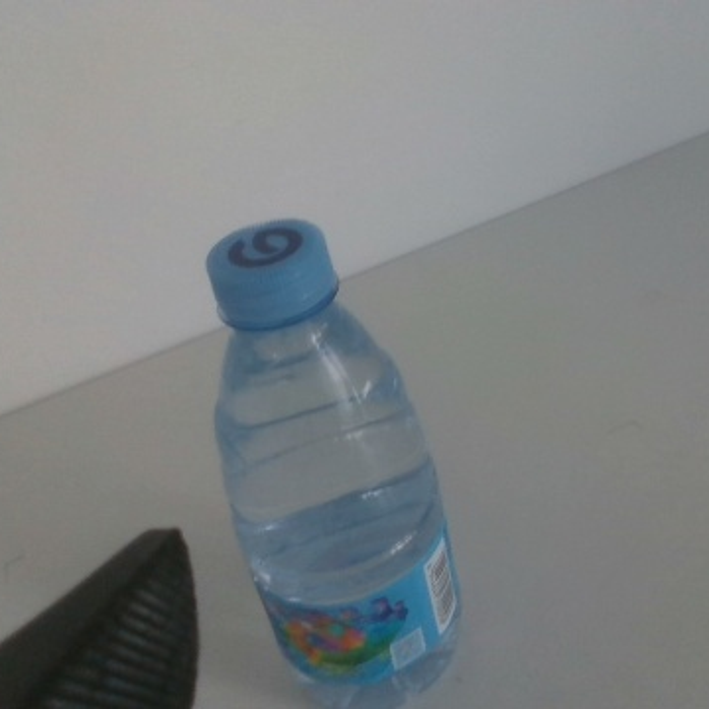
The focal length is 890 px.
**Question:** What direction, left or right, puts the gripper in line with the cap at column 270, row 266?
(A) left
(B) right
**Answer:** A

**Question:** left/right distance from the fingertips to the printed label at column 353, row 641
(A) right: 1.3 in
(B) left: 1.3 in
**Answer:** B

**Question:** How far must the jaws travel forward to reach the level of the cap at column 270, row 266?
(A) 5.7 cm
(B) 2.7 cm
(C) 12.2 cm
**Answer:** C

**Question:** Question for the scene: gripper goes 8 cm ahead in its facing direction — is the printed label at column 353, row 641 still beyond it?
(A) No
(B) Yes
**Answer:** B

